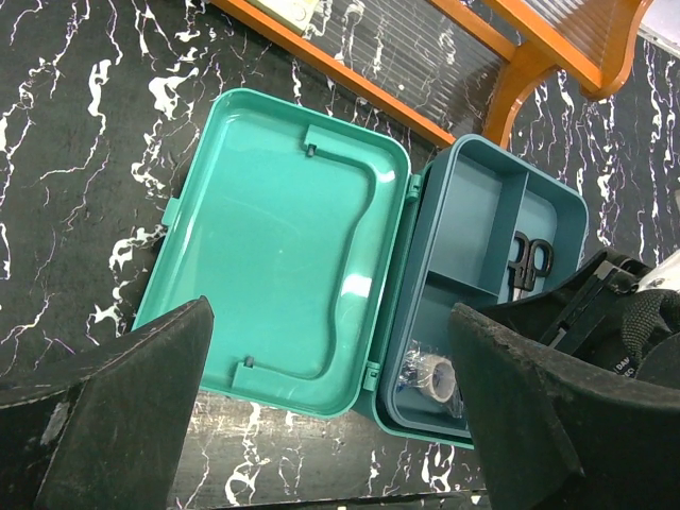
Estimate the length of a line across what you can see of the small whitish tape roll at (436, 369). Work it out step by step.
Actual size ≈ 3.4 cm
Edge pixels: (437, 356), (437, 401)
Size in the image = 401 - 356 = 45 px
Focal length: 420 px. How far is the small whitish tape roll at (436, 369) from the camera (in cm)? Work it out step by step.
Depth = focal length × actual size / size in the image = 420 × 3.4 / 45 = 31.7 cm
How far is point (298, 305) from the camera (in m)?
0.312
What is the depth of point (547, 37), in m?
0.351
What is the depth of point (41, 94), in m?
0.333
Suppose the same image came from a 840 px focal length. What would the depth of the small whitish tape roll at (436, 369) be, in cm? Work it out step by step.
Depth = focal length × actual size / size in the image = 840 × 3.4 / 45 = 63.5 cm
